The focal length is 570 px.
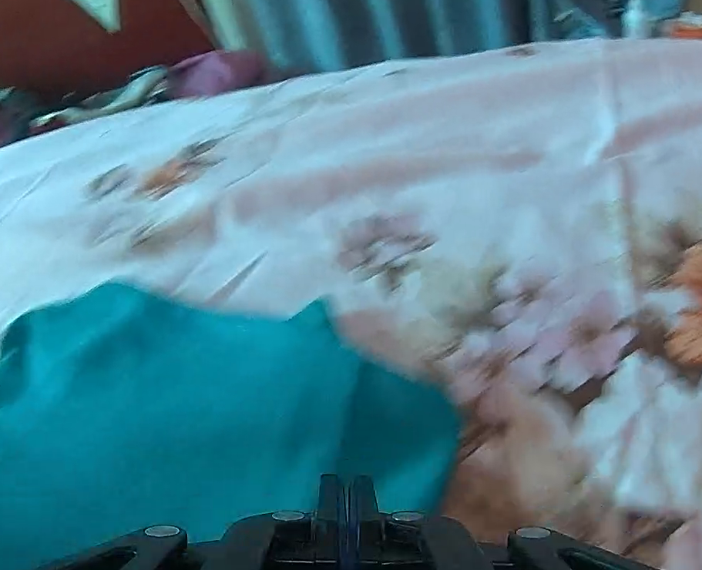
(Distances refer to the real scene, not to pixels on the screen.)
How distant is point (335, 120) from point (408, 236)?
146 mm

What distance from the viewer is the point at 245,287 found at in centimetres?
29.8

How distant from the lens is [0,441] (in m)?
0.224

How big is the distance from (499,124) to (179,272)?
0.721ft

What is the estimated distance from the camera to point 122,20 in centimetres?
153.6

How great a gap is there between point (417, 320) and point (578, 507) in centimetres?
11.2

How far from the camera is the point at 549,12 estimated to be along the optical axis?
127.8cm

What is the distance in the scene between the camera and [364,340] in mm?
251

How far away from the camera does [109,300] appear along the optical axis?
0.306 m

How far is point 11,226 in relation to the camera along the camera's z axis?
16.97 inches

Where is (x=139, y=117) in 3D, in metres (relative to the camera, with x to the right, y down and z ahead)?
(-0.228, -0.187, 0.577)

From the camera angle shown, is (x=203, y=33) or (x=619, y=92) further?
(x=203, y=33)

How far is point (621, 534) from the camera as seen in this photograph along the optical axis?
153mm

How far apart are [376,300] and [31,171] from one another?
448mm

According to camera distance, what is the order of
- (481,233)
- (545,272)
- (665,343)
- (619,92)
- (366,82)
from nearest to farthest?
1. (665,343)
2. (545,272)
3. (481,233)
4. (619,92)
5. (366,82)

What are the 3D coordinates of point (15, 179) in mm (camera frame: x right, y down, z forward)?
(-350, -119, 522)

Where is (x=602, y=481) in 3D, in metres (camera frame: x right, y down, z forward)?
(0.084, 0.063, 0.169)

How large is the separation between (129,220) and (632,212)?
312mm

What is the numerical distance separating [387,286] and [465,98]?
7.30 inches

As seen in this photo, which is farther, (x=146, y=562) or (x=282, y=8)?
(x=282, y=8)

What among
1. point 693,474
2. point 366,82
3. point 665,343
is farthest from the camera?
point 366,82

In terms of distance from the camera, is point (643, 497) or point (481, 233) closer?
point (643, 497)

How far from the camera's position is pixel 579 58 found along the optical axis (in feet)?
1.289
